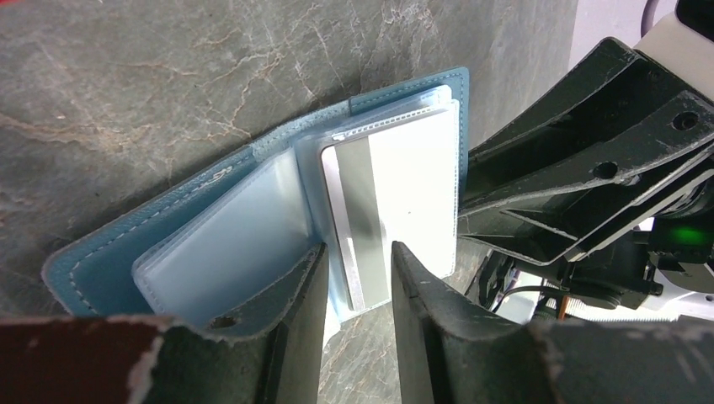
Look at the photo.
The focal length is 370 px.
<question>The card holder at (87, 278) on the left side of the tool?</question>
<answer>Yes.</answer>
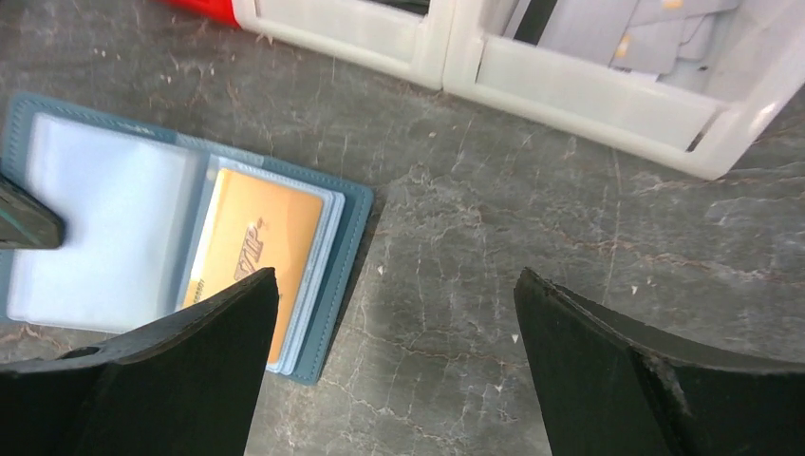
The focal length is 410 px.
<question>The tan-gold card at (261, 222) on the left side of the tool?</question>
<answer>Yes.</answer>
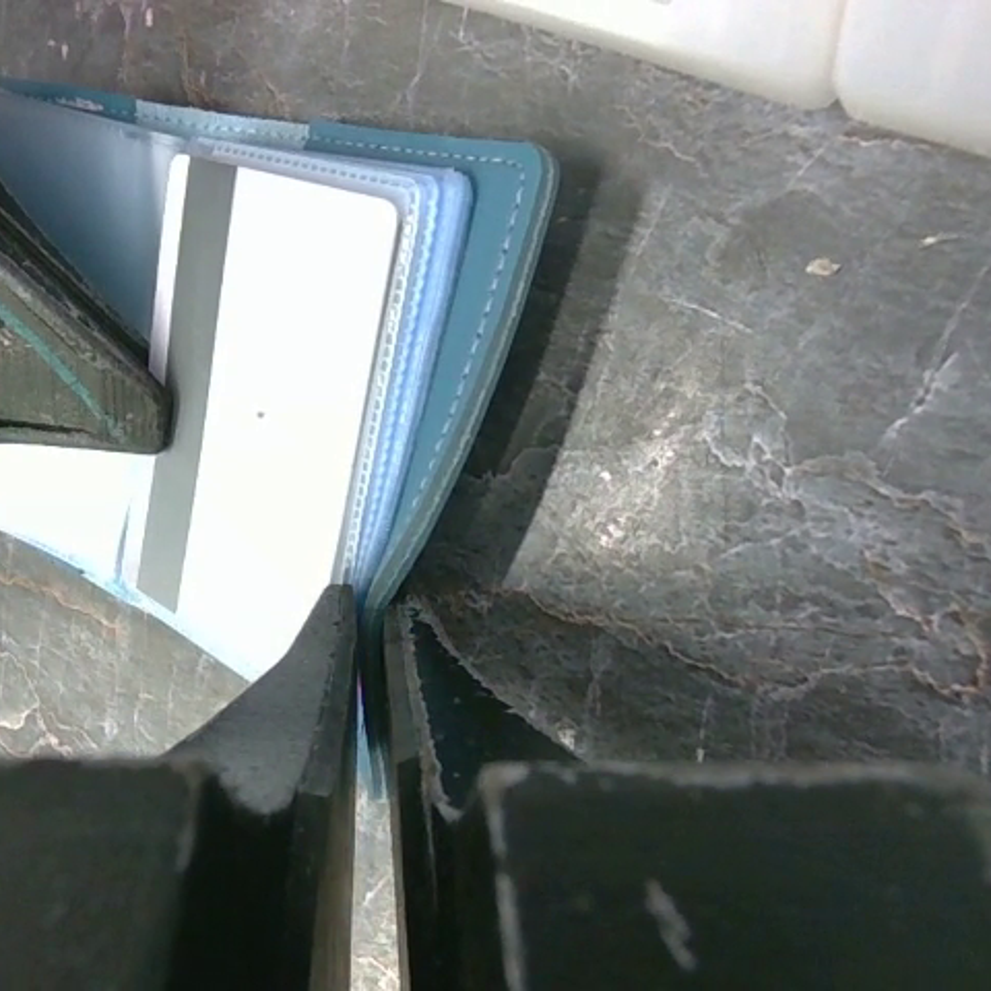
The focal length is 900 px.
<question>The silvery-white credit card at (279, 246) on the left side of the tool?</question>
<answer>Yes.</answer>
